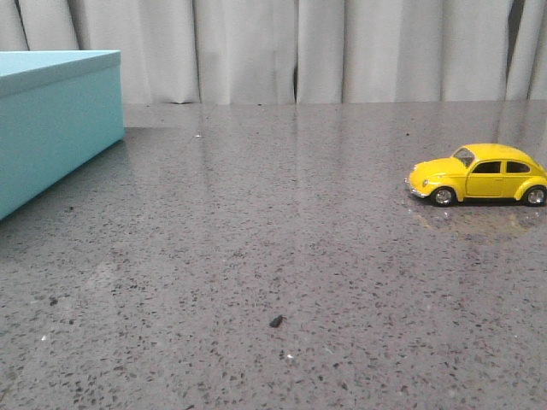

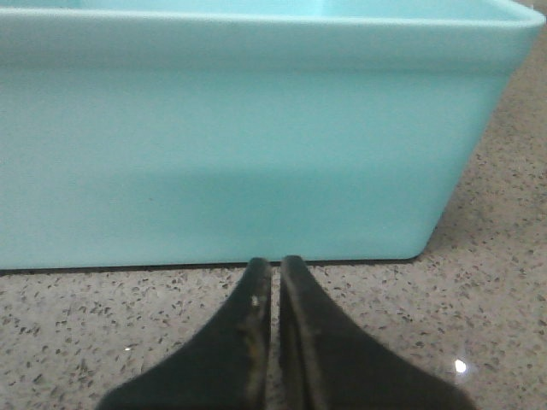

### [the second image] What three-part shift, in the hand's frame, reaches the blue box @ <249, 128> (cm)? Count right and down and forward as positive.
[-0.7, -4.3, 3.5]

